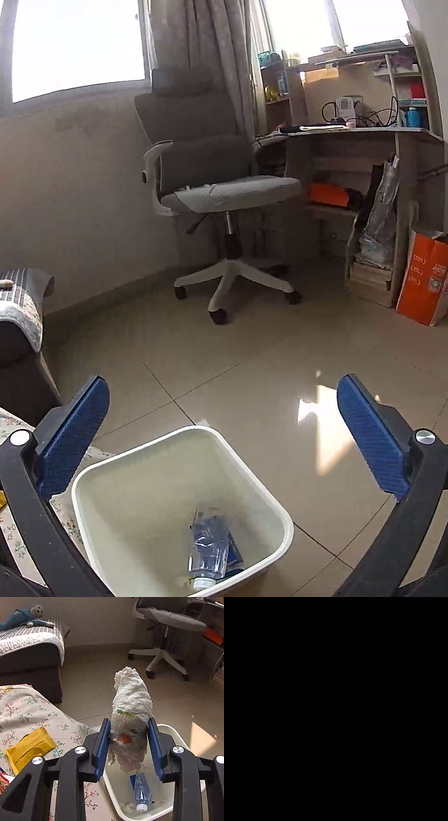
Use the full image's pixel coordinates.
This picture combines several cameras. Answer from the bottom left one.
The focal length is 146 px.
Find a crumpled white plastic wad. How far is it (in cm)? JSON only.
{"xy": [131, 696], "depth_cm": 11.0}
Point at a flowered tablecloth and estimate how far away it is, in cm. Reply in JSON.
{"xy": [37, 705], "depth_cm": 38.9}
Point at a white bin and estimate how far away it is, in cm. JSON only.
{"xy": [170, 727], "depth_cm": 37.8}
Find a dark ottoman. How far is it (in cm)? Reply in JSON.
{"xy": [14, 654], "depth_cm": 45.1}
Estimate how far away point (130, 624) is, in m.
1.308
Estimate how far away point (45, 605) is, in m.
0.861
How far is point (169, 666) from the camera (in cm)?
129.8
